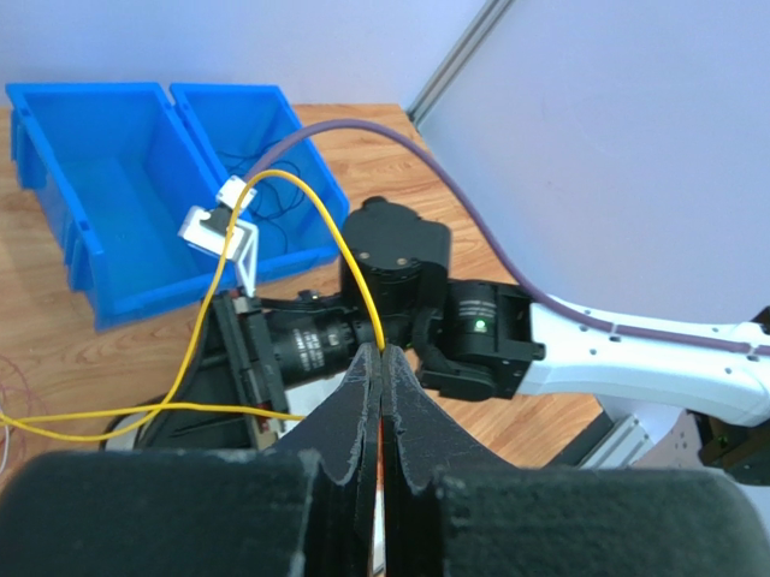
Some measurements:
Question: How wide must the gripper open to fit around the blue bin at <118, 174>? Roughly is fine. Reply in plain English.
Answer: Side to side, the width of the blue bin at <118, 174> is about 17 cm.

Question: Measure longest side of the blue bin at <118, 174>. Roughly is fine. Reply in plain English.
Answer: At full length, the blue bin at <118, 174> measures close to 25 cm.

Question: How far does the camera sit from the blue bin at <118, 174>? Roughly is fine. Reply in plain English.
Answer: The distance from the camera to the blue bin at <118, 174> is 63 cm.

